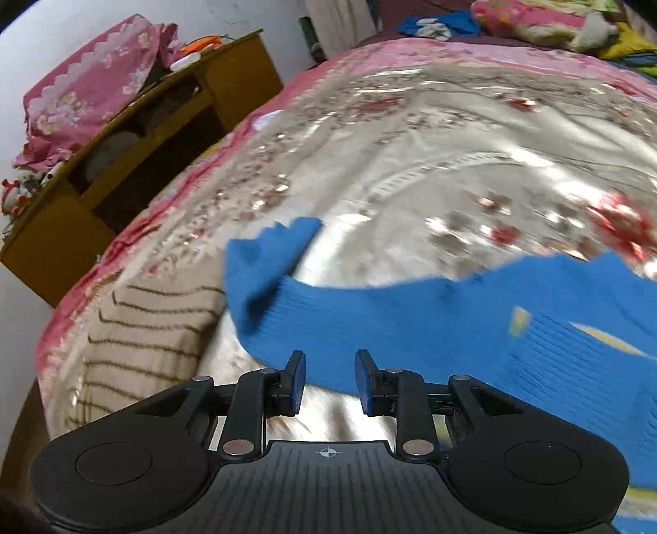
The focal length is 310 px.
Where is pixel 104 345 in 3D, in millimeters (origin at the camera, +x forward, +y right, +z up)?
(281, -263, -72)

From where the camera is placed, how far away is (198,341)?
0.28 m

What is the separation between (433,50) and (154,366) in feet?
3.29

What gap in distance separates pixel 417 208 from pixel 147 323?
319mm

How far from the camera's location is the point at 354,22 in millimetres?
1440

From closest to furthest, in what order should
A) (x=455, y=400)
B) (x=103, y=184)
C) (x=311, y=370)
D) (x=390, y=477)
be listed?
1. (x=390, y=477)
2. (x=455, y=400)
3. (x=311, y=370)
4. (x=103, y=184)

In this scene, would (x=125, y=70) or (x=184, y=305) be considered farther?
(x=125, y=70)

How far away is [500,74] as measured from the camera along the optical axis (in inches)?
18.14

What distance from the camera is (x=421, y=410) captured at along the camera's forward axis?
0.234 ft

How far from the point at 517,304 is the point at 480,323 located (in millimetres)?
37

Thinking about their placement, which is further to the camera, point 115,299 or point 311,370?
point 115,299

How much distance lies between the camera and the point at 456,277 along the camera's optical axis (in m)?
0.24

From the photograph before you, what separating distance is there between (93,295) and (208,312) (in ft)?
1.24

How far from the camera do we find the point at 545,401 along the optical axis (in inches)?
5.90

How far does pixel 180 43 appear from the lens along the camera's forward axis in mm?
971

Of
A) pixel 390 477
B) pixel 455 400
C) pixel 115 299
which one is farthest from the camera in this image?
pixel 115 299

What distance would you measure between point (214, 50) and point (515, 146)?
1.17 m

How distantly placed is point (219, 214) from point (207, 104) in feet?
2.77

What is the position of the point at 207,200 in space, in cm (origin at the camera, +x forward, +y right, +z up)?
(49.0, -21.2, 14.5)

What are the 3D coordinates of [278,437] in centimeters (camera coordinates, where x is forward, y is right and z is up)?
(20.7, -3.9, -11.5)

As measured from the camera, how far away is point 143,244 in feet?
1.65

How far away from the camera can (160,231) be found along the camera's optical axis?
1.636ft

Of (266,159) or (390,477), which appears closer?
(390,477)
